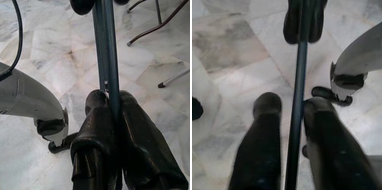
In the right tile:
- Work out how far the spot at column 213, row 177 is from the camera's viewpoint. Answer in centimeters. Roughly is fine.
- Roughly 77 cm from the viewpoint.
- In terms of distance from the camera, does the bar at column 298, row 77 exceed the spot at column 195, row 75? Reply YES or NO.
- NO
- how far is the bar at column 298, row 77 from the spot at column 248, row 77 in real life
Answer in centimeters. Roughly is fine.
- Straight line: 78 cm.
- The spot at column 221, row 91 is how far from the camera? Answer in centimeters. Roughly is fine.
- Around 83 cm.
